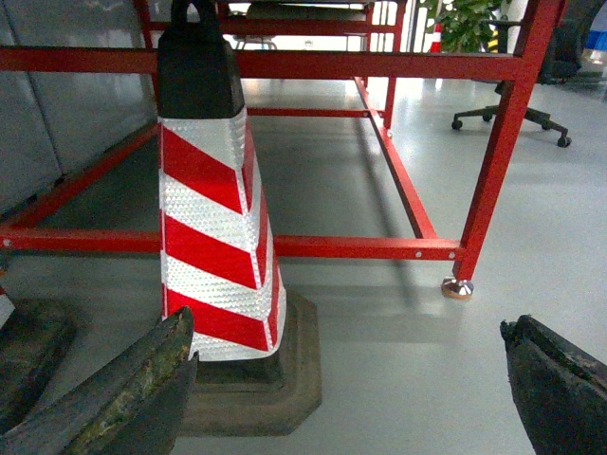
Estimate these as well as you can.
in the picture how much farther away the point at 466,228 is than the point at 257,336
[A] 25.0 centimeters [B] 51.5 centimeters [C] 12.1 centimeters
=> A
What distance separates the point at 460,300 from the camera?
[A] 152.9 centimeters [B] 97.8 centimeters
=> B
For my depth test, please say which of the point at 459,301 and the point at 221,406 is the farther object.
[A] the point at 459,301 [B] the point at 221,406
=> A
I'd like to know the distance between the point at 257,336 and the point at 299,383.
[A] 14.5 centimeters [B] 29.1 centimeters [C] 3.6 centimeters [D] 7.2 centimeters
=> A
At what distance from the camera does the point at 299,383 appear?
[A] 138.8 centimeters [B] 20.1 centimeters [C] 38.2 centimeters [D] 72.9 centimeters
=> D
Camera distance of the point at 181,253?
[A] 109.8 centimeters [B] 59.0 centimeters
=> B
